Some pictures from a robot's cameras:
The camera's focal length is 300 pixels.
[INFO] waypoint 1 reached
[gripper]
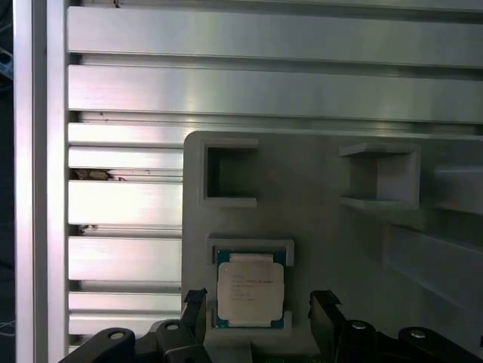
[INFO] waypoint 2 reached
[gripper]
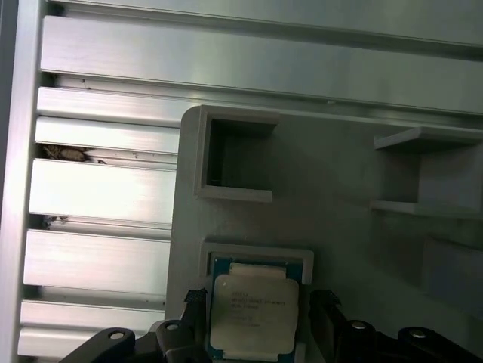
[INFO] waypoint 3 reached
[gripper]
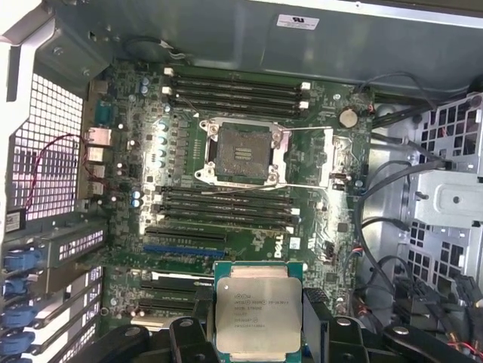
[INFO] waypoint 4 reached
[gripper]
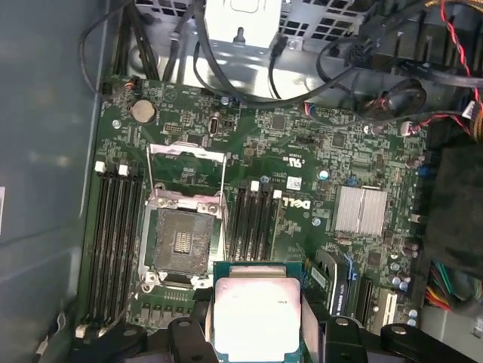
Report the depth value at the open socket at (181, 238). Roughly 0.277 meters
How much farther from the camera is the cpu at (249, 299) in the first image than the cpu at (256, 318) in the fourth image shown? 0.052 meters
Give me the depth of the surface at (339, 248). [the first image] Roughly 0.210 meters
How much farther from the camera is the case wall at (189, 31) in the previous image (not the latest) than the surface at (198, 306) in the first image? 0.134 meters
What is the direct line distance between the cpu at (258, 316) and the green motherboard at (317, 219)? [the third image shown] Roughly 0.214 meters
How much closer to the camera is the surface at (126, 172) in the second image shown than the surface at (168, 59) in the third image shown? 0.157 meters
